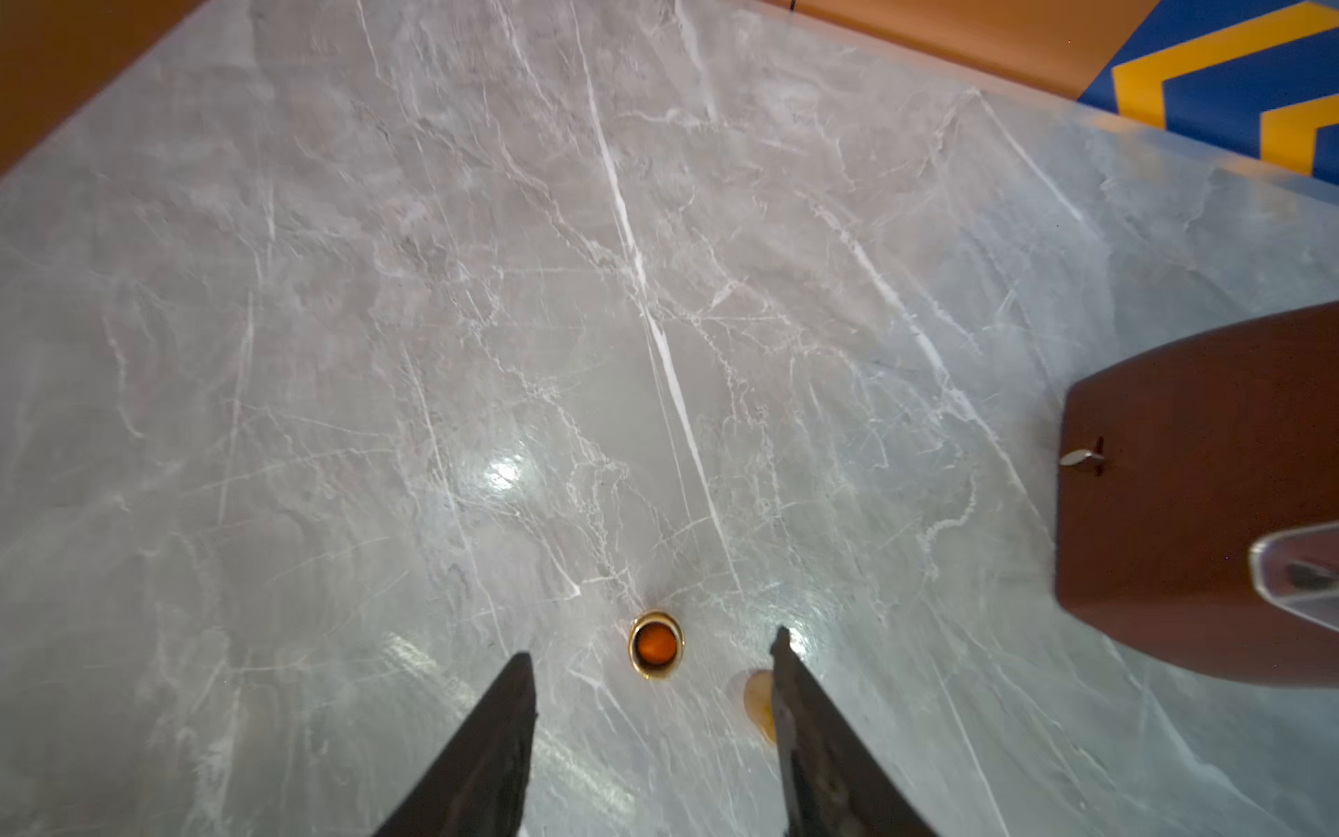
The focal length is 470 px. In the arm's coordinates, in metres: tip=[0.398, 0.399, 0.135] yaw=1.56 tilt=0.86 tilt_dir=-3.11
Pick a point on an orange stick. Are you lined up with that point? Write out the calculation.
Orange stick: pixel (656, 644)
Going straight down, the gripper lands at: (665, 658)
Error right in the picture ≈ -0.003 m
Error up in the picture ≈ 0.004 m
Picture right, in the arm's axes = (cos(yaw), sin(yaw)) = (cos(1.56), sin(1.56)) = (0.011, 1.000)
Picture up, in the arm's axes = (-sin(yaw), cos(yaw)) = (-1.000, 0.011)
Move = error right × picture right + error up × picture up = -0.003 × (0.011, 1.000) + 0.004 × (-1.000, 0.011) = (-0.004, -0.003) m
Target = tip + move = (0.398, 0.399) + (-0.004, -0.003) = (0.394, 0.396) m
Distance to move = √((-0.004)² + (-0.003)²) = 0.005 m
Lined up (within 0.02 m)? 0.005 < 0.02, so yes
